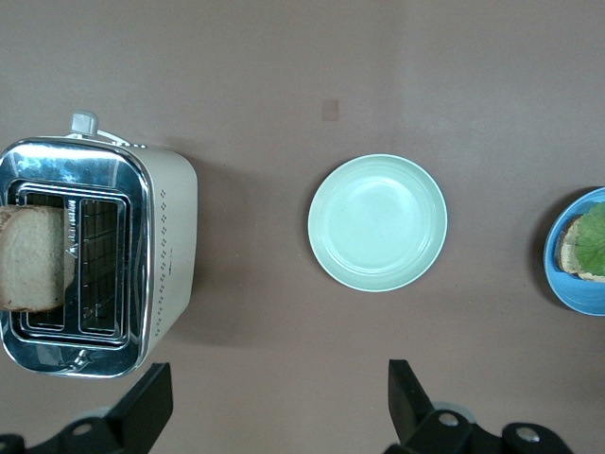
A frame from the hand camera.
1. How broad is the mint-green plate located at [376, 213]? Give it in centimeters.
19.8 centimeters
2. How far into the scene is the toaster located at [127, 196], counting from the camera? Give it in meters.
0.349 meters
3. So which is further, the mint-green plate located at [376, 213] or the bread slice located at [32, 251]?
the mint-green plate
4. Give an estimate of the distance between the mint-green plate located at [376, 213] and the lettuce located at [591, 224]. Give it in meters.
0.308 meters
